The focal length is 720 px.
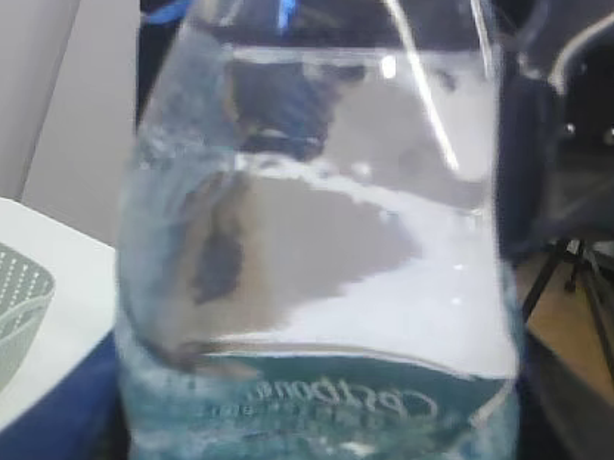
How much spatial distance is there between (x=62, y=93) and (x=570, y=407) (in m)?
1.941

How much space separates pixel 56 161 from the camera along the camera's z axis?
1.937 meters

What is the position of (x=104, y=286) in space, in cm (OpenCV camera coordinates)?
(-19.9, 5.5, 71.9)

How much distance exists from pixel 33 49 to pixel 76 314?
128.9 centimetres

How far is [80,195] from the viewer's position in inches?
76.40

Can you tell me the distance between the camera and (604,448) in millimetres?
80

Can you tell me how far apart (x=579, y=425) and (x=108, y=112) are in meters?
1.861

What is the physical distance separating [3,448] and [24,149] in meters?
2.000

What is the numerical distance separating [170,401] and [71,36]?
1.901 metres

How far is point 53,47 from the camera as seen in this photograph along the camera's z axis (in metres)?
1.819

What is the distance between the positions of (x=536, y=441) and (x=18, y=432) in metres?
0.058

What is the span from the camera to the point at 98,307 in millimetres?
687

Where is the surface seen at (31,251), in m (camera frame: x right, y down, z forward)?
(-0.276, 0.021, 0.734)

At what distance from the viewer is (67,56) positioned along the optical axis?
1.837 meters

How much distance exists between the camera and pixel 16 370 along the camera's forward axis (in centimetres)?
53.1

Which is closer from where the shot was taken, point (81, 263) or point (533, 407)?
point (533, 407)

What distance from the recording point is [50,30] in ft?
5.824

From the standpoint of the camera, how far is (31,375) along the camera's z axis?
578 mm

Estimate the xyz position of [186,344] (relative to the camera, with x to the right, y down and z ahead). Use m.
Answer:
(-0.013, 0.012, 0.079)
